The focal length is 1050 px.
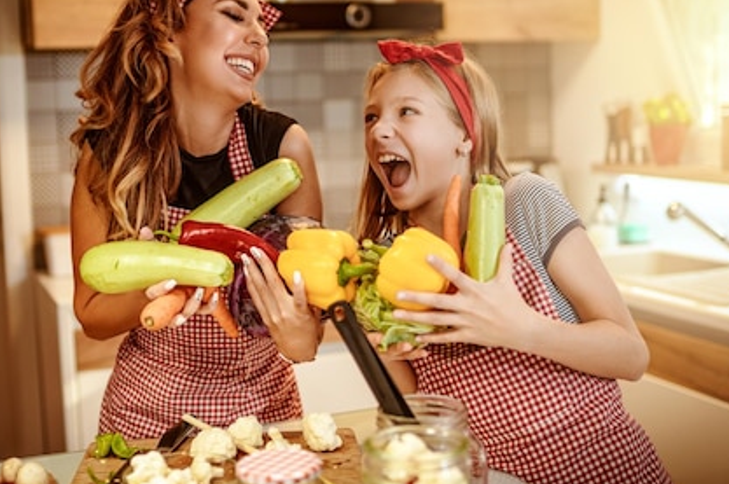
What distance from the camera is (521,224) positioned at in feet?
5.20

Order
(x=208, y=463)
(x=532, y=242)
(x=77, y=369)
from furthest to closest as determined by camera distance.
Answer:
(x=77, y=369)
(x=532, y=242)
(x=208, y=463)

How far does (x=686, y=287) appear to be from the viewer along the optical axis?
3.09 meters

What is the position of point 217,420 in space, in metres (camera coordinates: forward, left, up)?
(1.83, 0.26, -0.31)

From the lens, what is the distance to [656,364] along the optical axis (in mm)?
2922

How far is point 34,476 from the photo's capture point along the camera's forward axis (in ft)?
4.31

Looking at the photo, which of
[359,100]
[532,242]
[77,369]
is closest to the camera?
[532,242]

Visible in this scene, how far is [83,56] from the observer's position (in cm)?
364

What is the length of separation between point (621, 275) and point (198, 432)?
92.5 inches

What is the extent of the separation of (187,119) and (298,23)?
5.04 ft

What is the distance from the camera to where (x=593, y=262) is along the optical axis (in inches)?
61.1

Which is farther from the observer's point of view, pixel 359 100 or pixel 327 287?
pixel 359 100

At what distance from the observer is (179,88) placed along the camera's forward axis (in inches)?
74.5

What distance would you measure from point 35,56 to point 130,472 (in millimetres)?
2733

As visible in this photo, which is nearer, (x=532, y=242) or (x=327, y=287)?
(x=327, y=287)

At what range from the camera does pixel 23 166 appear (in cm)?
359

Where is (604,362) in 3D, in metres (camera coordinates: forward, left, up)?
(1.50, -0.33, -0.17)

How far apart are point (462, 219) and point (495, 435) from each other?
33 centimetres

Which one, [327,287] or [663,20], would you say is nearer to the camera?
[327,287]

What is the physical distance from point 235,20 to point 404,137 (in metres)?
0.43

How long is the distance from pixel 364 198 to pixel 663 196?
2.26 metres

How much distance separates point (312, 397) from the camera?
11.1ft

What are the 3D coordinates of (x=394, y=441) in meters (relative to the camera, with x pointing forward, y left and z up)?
(1.07, -0.03, -0.20)
